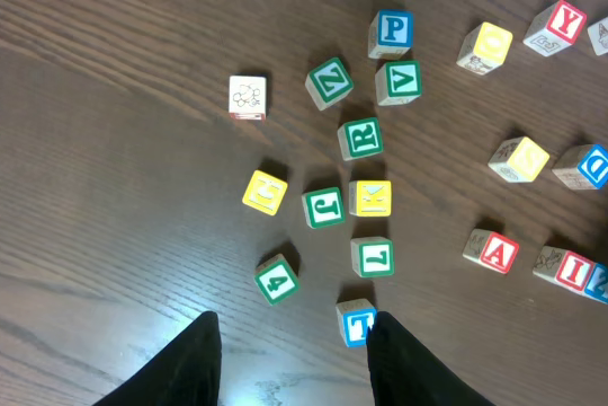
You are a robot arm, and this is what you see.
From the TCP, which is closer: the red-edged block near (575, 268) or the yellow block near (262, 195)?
The yellow block sits closer.

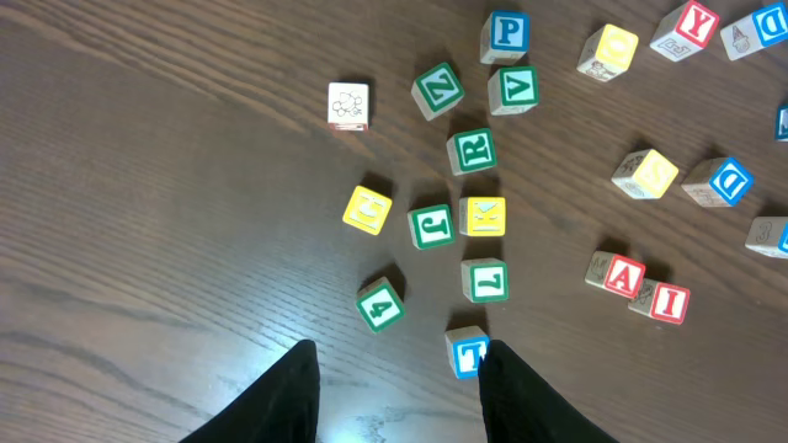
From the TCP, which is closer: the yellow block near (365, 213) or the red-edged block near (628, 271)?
The yellow block sits closer.

